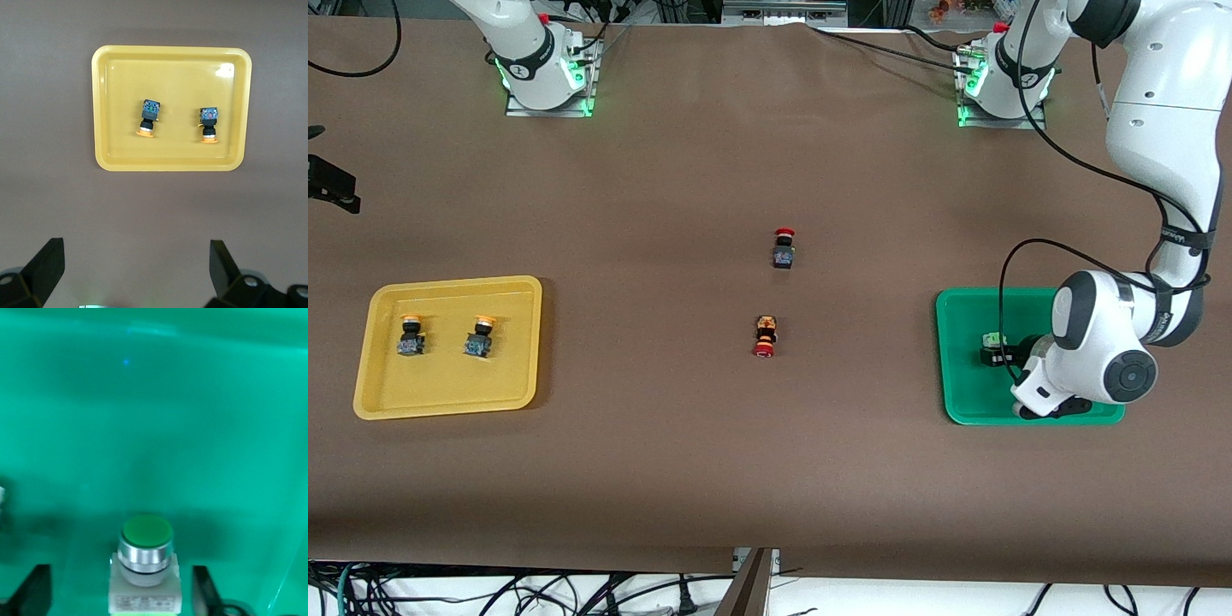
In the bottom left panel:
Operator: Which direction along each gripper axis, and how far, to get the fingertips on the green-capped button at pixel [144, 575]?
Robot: Right: 1.2 cm, up: 1.0 cm and back: 1.8 cm.
